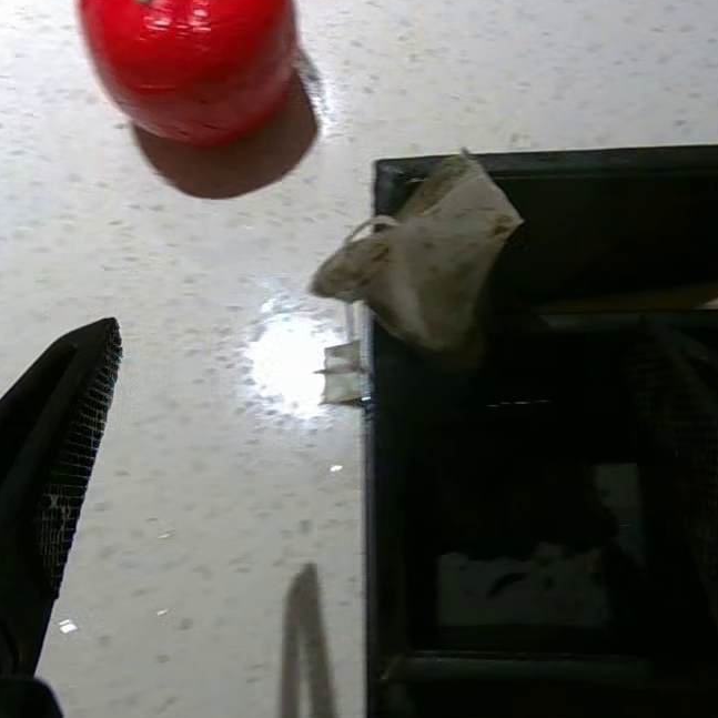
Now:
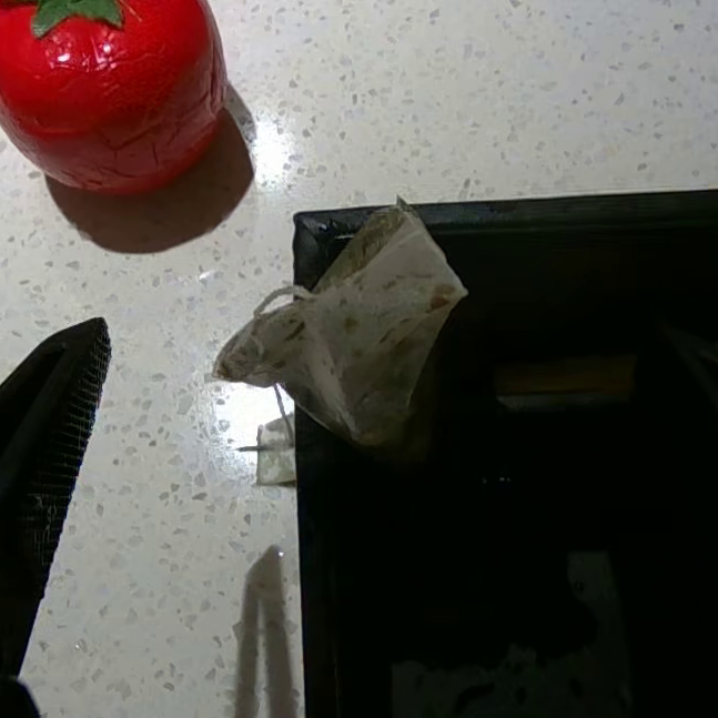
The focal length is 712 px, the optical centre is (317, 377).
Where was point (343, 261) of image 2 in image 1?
[417, 199]
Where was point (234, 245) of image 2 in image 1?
[302, 192]
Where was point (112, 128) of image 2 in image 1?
[202, 84]
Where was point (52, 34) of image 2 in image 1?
[153, 1]
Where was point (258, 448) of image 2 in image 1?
[324, 371]
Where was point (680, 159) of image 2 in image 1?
[715, 117]
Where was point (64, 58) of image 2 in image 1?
[163, 22]
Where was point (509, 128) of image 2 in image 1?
[556, 87]
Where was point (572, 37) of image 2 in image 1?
[618, 0]
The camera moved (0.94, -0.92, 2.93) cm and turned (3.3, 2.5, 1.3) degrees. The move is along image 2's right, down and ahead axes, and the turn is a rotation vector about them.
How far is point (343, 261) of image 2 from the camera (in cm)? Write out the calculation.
Match in image 1: (417, 199)
Lens distortion: small
Without the rotation = (417, 199) rotated by (-3.3, -2.5, -1.3) degrees = (381, 241)
Disparity in x = 381 - 343 = 38 px
Pixels from centre = 381 - 317 = 64 px
Depth = (focal length · move right - pixels from centre · move ahead) / disparity = (712 · 0.94 - 64 · 2.93) / 38 = (669.28 - 187.52) / 38 = 481.76 / 38 = 12.7 cm
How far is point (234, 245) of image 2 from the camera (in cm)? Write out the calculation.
Match in image 1: (302, 192)
Lens distortion: small
Without the rotation = (302, 192) rotated by (-3.3, -2.5, -1.3) degrees = (268, 236)
Disparity in x = 268 - 234 = 34 px
Pixels from centre = 268 - 317 = -49 px
Depth = (focal length · move right - pixels from centre · move ahead) / disparity = (712 · 0.94 - (-49) · 2.93) / 34 = (669.28 - (-143.57)) / 34 = 812.85 / 34 = 23.9 cm
